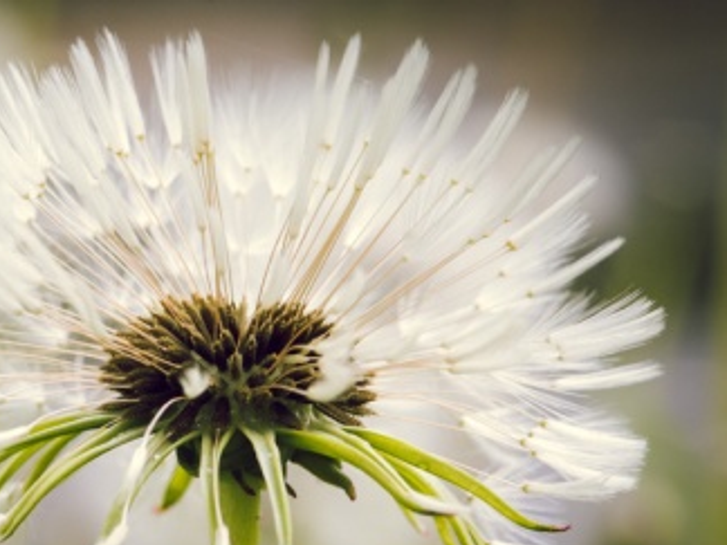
- the green sepal at column 452, row 478 major axis length: 12 millimeters
